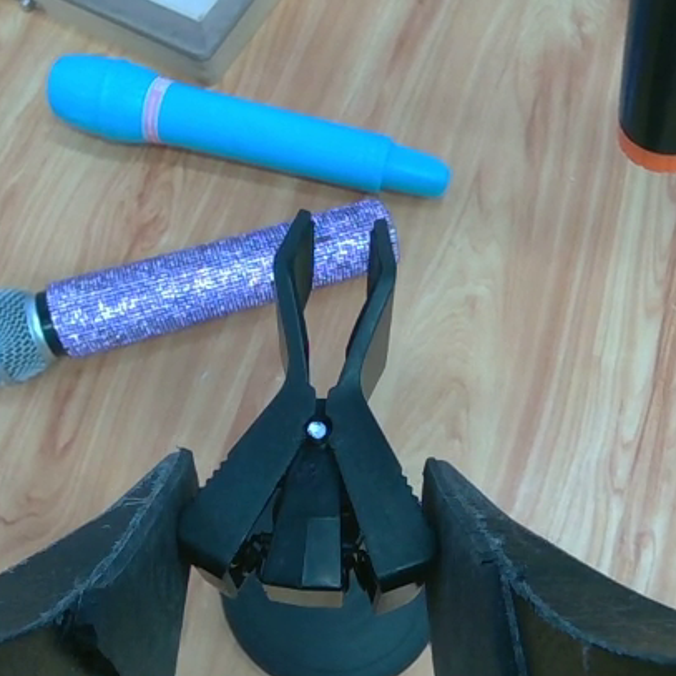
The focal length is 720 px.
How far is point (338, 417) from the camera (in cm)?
13.8
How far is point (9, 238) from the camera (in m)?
0.423
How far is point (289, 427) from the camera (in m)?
0.137
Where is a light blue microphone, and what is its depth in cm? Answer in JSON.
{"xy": [135, 107], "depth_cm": 40.5}
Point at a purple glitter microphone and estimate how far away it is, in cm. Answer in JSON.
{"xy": [120, 306], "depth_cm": 36.6}
